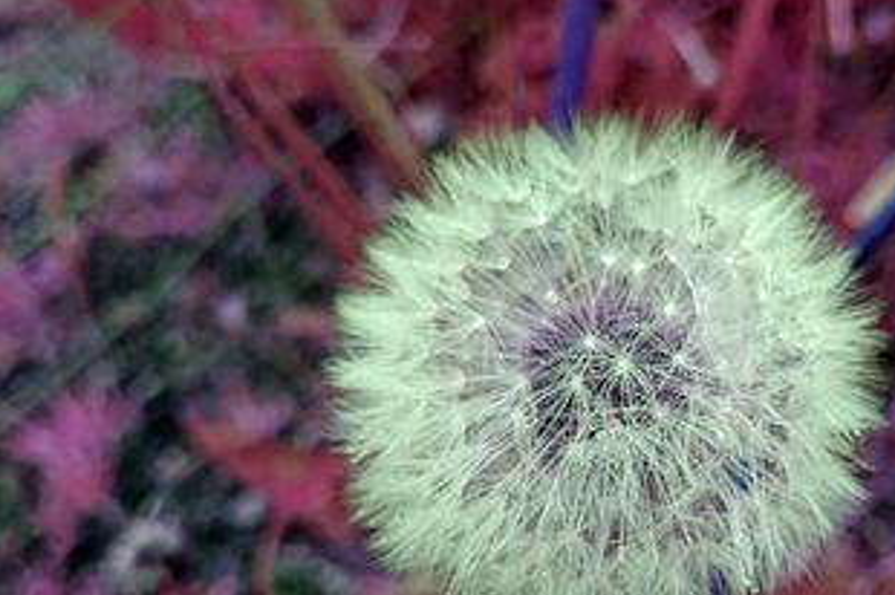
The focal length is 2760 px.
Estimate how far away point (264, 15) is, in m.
0.35
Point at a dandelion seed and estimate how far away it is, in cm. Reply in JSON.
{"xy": [604, 379], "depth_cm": 25.0}
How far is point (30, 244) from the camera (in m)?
0.36
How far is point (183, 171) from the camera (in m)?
0.36
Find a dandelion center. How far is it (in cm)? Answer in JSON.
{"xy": [604, 368], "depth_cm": 25.0}
